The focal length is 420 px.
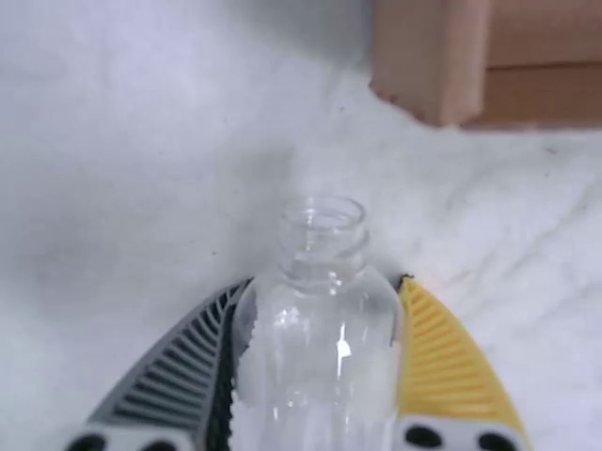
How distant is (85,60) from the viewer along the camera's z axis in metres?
0.101

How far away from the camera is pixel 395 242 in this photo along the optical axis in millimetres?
119

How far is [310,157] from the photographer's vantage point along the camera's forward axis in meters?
0.110

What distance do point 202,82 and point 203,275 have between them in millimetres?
53

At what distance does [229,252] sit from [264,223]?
13mm

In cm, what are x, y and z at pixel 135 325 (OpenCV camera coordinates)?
(-5.0, 3.0, 12.8)

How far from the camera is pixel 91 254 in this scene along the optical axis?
0.390 ft

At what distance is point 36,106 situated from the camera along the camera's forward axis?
10.4cm

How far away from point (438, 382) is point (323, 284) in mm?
41

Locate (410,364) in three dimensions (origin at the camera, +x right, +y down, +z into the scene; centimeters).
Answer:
(3.0, 3.8, 11.6)

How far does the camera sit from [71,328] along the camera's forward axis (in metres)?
0.128

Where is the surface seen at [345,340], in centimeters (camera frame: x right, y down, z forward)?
(1.3, 3.3, 12.3)

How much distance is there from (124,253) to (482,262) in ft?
0.331

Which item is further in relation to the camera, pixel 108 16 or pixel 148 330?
pixel 148 330

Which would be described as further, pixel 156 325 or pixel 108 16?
pixel 156 325

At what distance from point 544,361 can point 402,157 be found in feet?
0.273

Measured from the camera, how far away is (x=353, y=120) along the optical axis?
0.349 ft

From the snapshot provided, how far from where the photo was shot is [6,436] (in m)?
0.144

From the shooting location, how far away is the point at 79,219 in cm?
11.5
